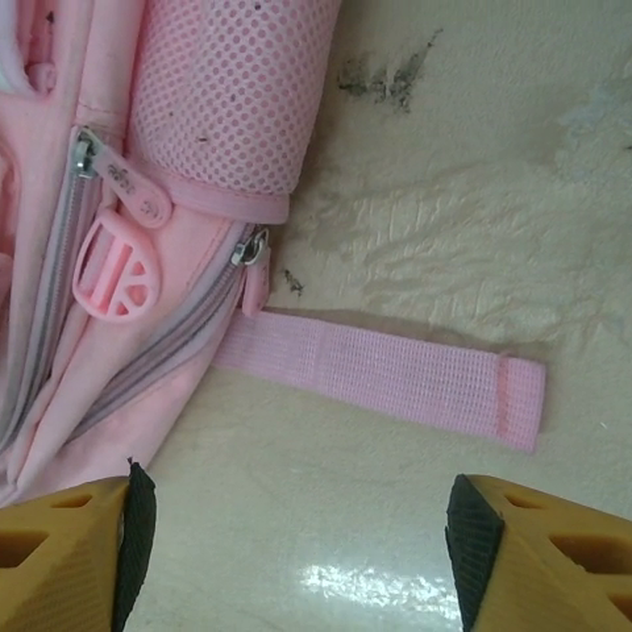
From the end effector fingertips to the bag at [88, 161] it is 5.2 inches.
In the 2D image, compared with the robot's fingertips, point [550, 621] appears lower.
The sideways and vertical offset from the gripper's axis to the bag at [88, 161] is 2.8 inches to the left and 1.6 inches up.
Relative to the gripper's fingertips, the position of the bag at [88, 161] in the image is higher.
